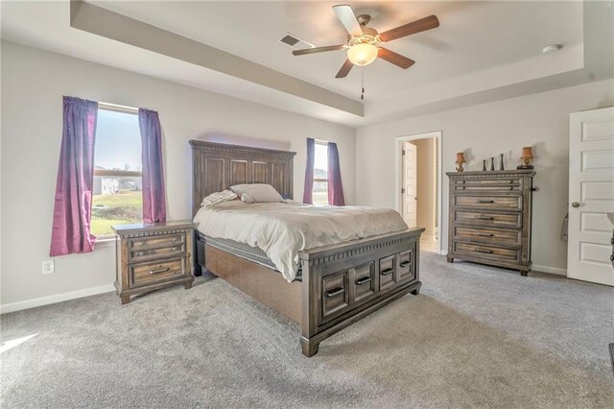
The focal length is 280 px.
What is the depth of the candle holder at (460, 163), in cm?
443.4
